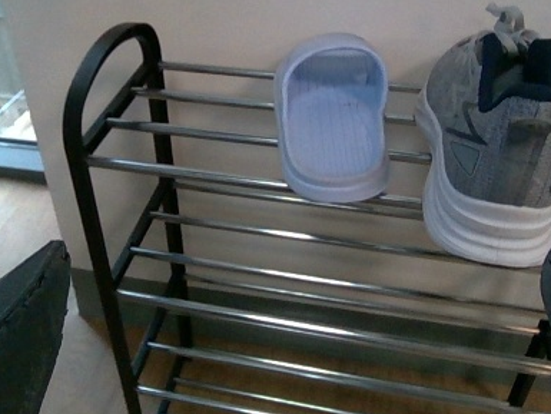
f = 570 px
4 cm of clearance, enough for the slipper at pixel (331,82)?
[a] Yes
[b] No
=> b
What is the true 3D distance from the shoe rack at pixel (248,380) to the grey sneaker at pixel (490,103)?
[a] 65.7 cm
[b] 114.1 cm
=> a
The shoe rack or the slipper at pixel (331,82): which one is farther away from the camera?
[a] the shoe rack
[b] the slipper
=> a
